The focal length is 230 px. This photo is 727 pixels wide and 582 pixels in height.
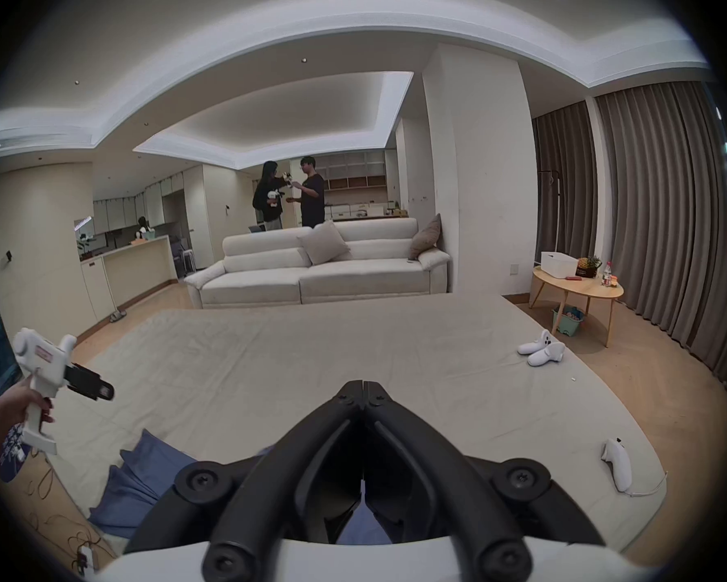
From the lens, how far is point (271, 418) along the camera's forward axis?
456 millimetres

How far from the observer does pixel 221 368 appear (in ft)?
2.05

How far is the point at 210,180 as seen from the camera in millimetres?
4105

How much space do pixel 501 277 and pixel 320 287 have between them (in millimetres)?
1621

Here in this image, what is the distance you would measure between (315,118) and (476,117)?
319.1cm

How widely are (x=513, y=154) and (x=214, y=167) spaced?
5.72m

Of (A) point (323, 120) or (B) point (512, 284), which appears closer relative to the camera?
(B) point (512, 284)

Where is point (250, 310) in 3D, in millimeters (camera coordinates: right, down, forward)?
(-571, 99, 1082)

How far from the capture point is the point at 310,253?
237.4 cm

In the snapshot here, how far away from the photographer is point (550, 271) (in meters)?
1.37

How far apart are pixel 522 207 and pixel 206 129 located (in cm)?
457.0

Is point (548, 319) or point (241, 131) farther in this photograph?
point (241, 131)

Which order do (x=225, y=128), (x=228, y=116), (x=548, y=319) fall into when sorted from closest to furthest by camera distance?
(x=548, y=319), (x=228, y=116), (x=225, y=128)

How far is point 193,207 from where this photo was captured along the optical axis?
4.03 metres

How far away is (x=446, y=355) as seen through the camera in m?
0.64

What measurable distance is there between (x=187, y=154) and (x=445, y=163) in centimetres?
446.5

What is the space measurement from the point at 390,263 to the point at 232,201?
5180 millimetres

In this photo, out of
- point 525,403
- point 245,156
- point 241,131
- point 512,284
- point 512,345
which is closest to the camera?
point 525,403

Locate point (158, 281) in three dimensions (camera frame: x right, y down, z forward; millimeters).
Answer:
(-3860, -156, 3239)

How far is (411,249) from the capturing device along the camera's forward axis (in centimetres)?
215.8

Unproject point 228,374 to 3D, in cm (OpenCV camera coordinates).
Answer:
(-40.6, 25.5, 59.8)

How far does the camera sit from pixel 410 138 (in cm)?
313.8

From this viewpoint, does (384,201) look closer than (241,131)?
No
